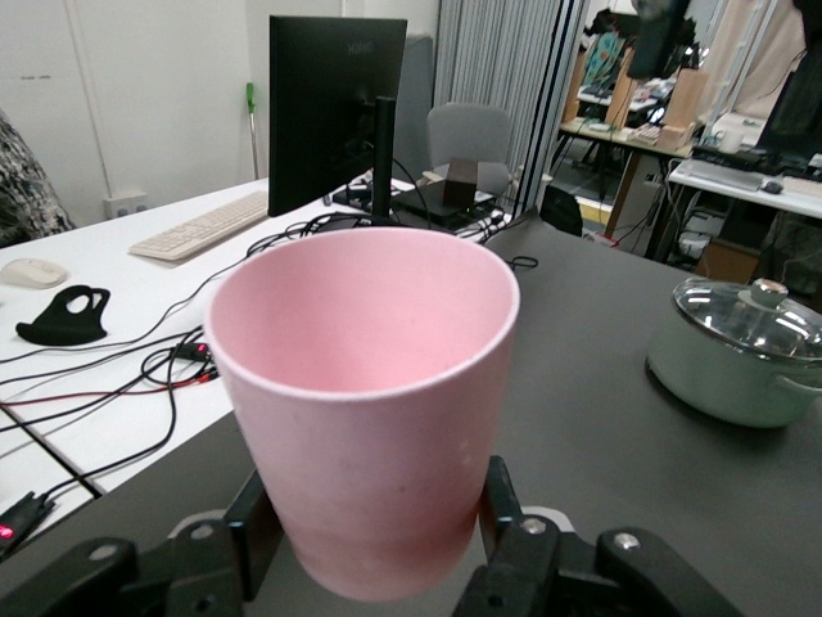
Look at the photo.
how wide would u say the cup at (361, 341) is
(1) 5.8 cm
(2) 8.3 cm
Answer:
1
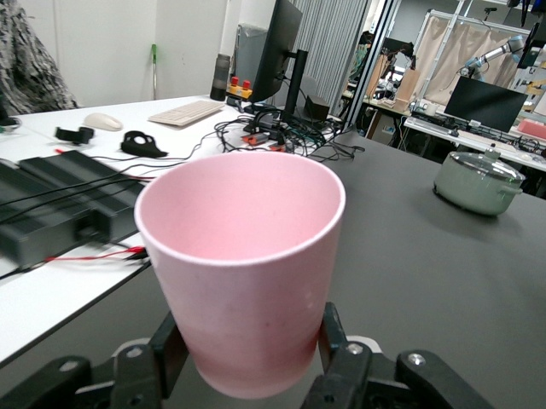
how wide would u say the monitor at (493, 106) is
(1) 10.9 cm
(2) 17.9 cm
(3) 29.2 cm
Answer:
3
